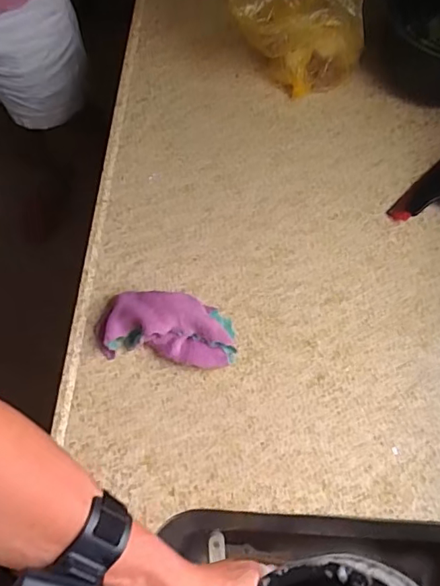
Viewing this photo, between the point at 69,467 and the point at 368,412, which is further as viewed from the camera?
the point at 368,412

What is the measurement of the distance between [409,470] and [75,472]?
0.34m

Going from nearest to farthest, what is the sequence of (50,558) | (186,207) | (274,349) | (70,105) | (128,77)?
(50,558) → (274,349) → (186,207) → (128,77) → (70,105)

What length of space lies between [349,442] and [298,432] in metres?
0.06

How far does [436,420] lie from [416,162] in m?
0.34

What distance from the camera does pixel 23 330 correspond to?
6.749ft

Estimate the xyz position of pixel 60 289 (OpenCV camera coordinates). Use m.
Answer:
(-0.587, -0.012, 1.946)

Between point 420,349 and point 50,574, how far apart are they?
1.416 feet

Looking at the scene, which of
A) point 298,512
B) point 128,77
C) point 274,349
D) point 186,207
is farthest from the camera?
point 128,77

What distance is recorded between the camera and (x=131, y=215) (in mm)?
680

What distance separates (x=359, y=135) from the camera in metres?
0.71

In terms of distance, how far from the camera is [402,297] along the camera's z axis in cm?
61.7

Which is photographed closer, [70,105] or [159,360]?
[159,360]

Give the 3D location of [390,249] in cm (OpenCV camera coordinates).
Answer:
(21.4, -5.4, 64.2)

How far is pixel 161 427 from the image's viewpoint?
0.57 metres

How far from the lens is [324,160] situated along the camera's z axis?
27.41 inches

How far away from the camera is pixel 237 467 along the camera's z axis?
1.812ft

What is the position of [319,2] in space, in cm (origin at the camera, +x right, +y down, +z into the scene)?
(12.1, -35.6, 61.8)

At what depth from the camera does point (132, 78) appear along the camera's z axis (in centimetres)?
76.6

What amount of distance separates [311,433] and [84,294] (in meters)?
0.31

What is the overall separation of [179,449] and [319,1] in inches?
21.76

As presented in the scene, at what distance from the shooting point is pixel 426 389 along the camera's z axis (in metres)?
0.57

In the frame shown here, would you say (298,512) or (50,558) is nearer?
(50,558)
